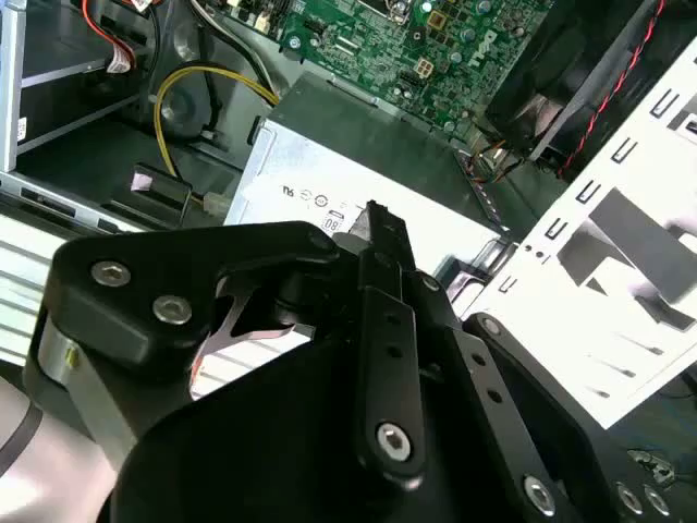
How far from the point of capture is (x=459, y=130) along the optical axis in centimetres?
33.7

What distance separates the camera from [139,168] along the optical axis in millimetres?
217

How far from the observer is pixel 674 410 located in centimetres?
166.7

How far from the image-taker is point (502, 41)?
0.992ft

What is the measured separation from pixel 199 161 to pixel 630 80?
29.3 cm

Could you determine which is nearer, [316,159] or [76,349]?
[76,349]

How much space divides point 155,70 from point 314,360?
12.70 inches

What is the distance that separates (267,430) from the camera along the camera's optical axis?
0.067 metres

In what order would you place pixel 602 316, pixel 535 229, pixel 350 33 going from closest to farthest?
pixel 535 229 → pixel 350 33 → pixel 602 316

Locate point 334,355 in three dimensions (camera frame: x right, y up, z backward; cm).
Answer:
(-0.3, -2.0, -8.9)

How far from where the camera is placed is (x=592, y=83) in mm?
182

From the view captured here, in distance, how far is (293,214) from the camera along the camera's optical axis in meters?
0.224

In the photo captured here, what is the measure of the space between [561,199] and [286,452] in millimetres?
183

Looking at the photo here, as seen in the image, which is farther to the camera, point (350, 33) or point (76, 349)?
point (350, 33)

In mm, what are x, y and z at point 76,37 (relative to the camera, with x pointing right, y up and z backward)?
(-172, 140, -271)

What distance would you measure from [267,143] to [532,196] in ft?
0.515

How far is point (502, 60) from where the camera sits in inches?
12.14

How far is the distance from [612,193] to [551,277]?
0.097 meters

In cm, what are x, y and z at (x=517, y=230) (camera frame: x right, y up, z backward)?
(9.4, 1.6, -23.6)

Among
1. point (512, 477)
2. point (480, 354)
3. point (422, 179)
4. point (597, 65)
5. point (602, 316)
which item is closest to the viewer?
point (512, 477)

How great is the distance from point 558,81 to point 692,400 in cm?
197.7

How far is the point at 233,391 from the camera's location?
0.071 meters

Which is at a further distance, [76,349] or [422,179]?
[422,179]
